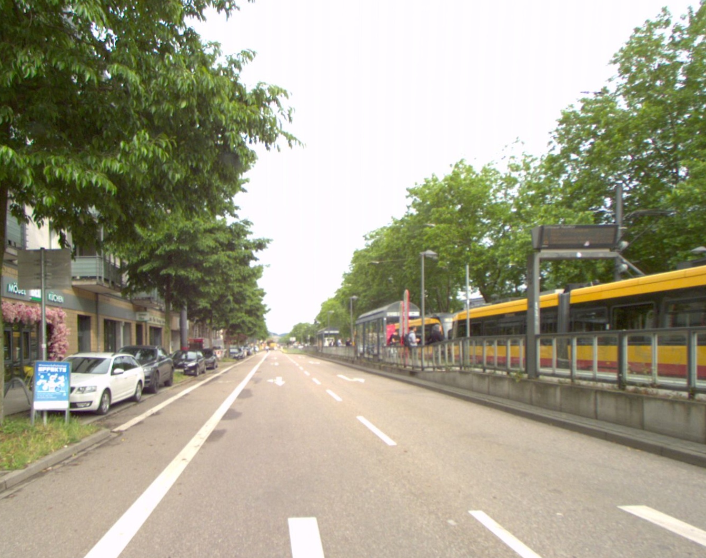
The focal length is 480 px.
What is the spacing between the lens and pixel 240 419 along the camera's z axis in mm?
10484

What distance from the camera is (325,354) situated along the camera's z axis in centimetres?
5321

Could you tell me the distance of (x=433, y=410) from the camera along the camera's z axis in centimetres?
1161

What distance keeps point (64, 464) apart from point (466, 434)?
6678 mm

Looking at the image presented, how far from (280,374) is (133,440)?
18081mm

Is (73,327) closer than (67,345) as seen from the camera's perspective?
No

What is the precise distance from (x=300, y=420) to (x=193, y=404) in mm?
4576

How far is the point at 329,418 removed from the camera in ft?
34.9

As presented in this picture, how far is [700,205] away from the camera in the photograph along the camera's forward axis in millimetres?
30842

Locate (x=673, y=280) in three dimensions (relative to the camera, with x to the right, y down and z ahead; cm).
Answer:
(869, 20, 1534)

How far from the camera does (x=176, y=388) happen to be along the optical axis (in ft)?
60.2

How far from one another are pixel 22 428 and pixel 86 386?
173 cm

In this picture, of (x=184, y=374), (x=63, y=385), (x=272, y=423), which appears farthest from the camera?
(x=184, y=374)

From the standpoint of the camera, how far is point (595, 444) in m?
7.55

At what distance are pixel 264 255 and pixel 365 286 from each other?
5116 centimetres

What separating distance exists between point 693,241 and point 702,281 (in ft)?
75.7

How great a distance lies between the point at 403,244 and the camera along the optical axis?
166ft

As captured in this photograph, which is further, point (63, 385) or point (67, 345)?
point (67, 345)

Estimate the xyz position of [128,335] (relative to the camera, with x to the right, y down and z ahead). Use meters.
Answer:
(-14.25, 3.44, 28.02)

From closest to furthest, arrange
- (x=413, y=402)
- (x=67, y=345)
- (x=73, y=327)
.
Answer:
1. (x=413, y=402)
2. (x=67, y=345)
3. (x=73, y=327)

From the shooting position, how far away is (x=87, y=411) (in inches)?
383

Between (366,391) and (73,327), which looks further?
(73,327)

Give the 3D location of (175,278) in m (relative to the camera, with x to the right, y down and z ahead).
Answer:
(-8.40, -0.05, 21.43)
